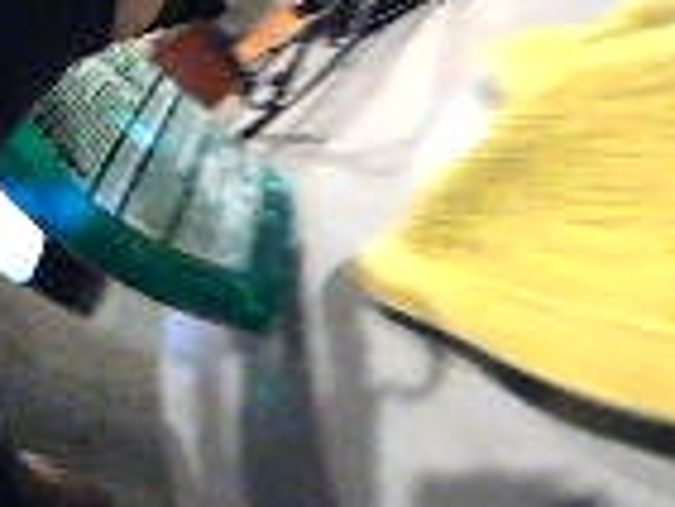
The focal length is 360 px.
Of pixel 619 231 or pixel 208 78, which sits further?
pixel 208 78

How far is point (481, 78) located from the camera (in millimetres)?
146

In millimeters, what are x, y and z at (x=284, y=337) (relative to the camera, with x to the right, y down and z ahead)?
(-22, 33, 153)

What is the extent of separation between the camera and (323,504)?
108mm

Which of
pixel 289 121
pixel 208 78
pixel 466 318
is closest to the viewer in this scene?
pixel 466 318

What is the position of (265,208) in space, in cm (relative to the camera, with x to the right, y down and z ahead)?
(-3.4, -2.0, 17.8)

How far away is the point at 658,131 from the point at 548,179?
28 mm

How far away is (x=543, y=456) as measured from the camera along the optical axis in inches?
2.77

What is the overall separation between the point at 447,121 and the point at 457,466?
0.430ft

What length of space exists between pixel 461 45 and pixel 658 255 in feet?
0.551

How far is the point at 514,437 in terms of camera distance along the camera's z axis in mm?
77

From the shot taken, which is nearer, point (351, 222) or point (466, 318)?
point (466, 318)

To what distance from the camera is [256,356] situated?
0.533 feet

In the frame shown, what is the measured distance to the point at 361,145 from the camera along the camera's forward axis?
0.182 meters

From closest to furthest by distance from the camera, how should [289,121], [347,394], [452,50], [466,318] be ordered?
[466,318] → [347,394] → [452,50] → [289,121]

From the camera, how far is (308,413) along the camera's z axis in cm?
12.7

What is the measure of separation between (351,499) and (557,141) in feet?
0.381

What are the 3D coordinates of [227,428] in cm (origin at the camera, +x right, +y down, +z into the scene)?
(-5.2, 7.4, 15.8)

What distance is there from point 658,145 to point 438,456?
9.4 centimetres

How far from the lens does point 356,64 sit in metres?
0.247

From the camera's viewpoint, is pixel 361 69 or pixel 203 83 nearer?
pixel 361 69

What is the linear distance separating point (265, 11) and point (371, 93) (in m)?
2.951

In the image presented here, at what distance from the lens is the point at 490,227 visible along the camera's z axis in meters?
0.086
